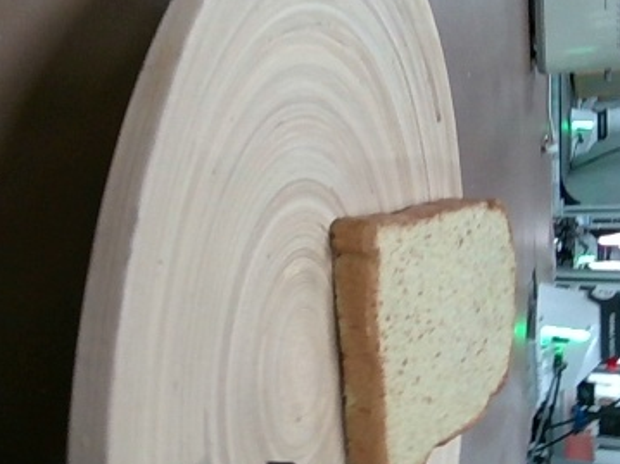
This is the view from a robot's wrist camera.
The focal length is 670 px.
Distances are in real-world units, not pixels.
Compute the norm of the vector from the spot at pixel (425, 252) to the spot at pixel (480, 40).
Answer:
approx. 19.4 in
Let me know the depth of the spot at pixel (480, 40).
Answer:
approx. 28.1 in
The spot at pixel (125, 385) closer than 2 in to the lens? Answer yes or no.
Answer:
no
